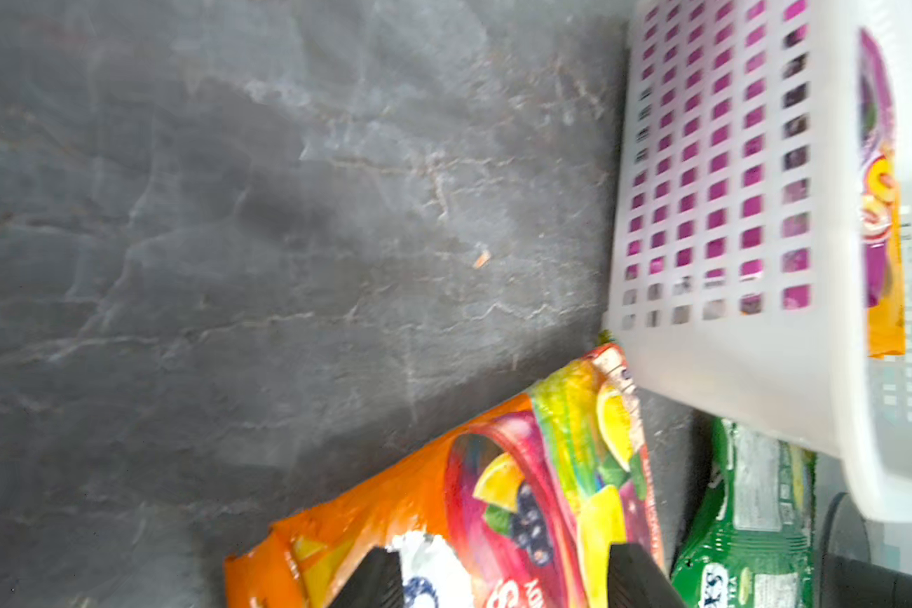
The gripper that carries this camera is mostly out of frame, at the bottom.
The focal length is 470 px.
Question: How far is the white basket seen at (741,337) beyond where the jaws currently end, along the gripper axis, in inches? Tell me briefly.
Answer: The white basket seen at (741,337): 2.7 in.

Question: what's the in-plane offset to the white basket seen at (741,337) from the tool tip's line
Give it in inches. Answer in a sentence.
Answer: It needs 3.0 in to the right and 0.5 in up.

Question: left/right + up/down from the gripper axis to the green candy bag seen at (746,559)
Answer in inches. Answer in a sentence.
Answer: The in-plane displacement from the gripper axis to the green candy bag seen at (746,559) amounts to 5.5 in to the right and 5.9 in down.

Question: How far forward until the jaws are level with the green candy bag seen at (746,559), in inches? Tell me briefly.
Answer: About 4.5 in along the axis.

